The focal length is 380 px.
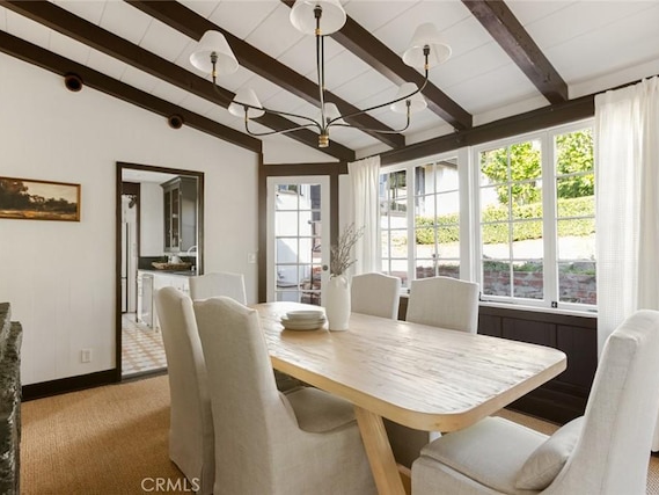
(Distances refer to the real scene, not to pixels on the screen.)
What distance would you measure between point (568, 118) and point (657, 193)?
81 cm

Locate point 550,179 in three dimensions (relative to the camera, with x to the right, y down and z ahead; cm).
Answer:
(166, -51, 286)

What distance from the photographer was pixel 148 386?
136 inches

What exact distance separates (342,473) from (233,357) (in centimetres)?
64

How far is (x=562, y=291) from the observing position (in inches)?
110

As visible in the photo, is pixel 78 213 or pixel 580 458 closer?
pixel 580 458

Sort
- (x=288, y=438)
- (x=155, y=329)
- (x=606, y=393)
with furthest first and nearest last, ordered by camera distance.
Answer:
(x=155, y=329) > (x=288, y=438) > (x=606, y=393)

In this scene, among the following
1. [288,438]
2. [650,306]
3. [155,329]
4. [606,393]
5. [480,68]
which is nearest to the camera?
[606,393]

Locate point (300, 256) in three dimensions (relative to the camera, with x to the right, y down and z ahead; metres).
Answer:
(-0.34, 0.11, 4.44)

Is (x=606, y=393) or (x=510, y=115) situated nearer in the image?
(x=606, y=393)

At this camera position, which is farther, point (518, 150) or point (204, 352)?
point (518, 150)

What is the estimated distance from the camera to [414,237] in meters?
3.85

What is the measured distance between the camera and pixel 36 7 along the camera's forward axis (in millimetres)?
2578

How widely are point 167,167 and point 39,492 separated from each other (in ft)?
9.17

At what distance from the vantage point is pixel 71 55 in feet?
10.7

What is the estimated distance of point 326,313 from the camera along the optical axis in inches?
84.0

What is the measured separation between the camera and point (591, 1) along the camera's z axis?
2.02 meters

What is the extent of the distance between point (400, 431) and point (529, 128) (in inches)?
94.5

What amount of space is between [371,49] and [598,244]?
6.37 ft

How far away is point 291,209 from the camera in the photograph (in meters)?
4.46

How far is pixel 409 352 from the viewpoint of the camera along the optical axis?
64.9 inches

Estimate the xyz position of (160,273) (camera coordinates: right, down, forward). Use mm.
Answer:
(-2354, 355, 5347)

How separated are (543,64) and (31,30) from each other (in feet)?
12.2
